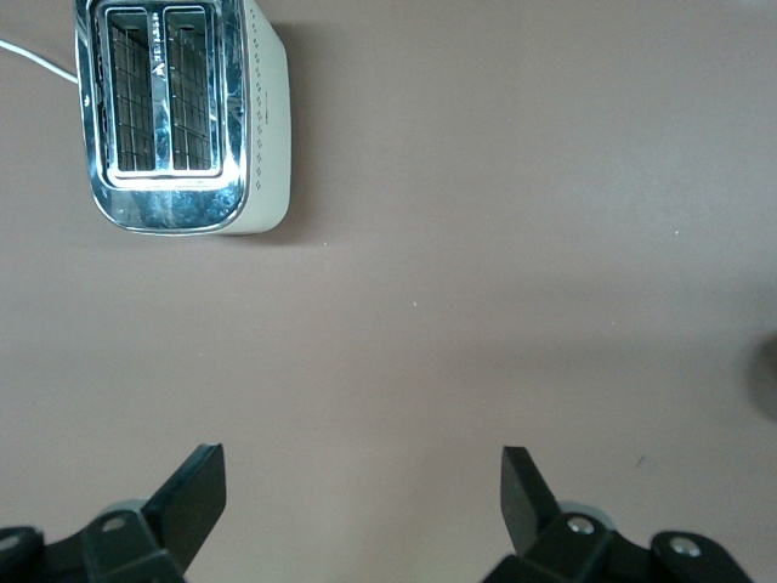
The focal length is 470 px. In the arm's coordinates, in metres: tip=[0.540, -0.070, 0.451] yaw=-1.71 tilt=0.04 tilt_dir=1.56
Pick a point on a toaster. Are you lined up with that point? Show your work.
Toaster: at (185, 79)
Going straight down, the gripper lands at: (398, 311)
Error right in the image ≈ -0.196 m
Error up in the image ≈ 0.247 m
Image right, in the arm's axes = (cos(yaw), sin(yaw)) = (cos(-1.71), sin(-1.71)) = (-0.139, -0.990)
Image up, in the arm's axes = (-sin(yaw), cos(yaw)) = (0.990, -0.139)
Move = error right × image right + error up × image up = -0.196 × (-0.139, -0.990) + 0.247 × (0.990, -0.139) = (0.272, 0.160) m
Target = tip + move = (0.540, -0.070) + (0.272, 0.160) = (0.812, 0.090) m
Distance to move = √(0.272² + 0.160²) = 0.316 m
Lined up (within 0.02 m)? 0.316 ≥ 0.02, so no
